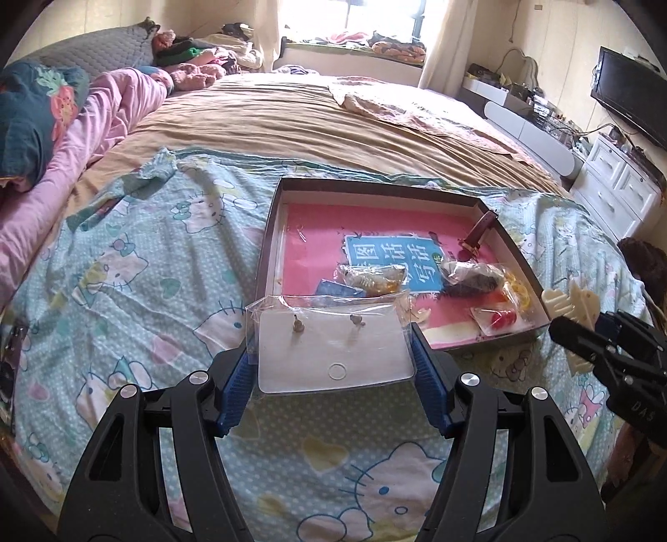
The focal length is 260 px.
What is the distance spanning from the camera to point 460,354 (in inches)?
7.62

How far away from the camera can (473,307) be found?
24.0 cm

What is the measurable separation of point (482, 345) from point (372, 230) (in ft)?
0.60

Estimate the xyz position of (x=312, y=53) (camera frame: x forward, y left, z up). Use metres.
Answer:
(1.913, 0.205, 2.121)

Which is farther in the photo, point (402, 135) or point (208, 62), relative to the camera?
point (208, 62)

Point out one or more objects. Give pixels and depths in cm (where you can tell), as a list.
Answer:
- small blue packet (336, 289): 21.0 cm
- earring card (334, 355): 10.0 cm
- shallow dark box (271, 225): 24.9 cm
- blue printed sheet (392, 259)
- brown strap (480, 234): 27.4 cm
- cartoon-cat bedspread (138, 267): 22.9 cm

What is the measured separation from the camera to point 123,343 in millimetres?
167

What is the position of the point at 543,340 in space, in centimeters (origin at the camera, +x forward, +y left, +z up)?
(22.1, -25.2, -8.8)

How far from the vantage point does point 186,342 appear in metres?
0.18

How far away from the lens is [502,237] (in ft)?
0.97

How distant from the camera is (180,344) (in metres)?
0.18

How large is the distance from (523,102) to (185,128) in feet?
7.85

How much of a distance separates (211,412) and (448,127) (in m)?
0.95

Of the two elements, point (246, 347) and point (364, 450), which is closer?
point (246, 347)

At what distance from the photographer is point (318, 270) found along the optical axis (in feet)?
0.83

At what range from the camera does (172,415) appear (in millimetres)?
54

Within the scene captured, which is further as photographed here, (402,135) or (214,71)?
(214,71)

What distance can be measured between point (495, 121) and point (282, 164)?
2165 millimetres
